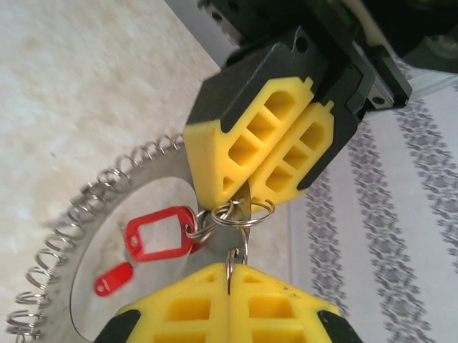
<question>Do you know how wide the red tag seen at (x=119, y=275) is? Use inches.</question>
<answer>0.8</answer>
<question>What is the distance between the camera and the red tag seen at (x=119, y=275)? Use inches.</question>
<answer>12.0</answer>
